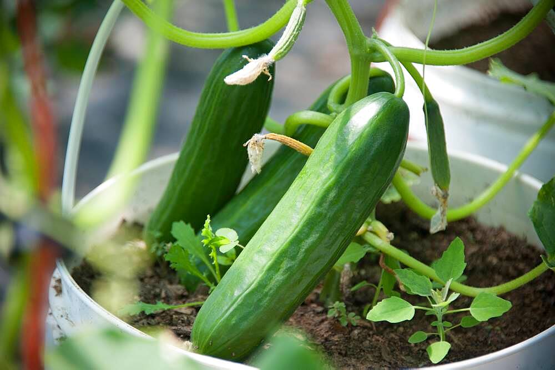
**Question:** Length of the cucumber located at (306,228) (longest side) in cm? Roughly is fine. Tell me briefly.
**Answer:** I make the cucumber located at (306,228) about 15 cm.

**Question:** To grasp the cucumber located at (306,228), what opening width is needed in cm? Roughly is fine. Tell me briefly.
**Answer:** 4 cm wide.

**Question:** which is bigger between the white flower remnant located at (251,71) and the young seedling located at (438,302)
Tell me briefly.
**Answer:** I think the young seedling.

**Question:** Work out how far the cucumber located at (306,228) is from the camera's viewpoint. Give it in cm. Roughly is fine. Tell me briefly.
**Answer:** Approximately 51 cm.

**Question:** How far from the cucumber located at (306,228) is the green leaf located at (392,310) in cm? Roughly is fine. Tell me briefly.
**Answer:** ~6 cm

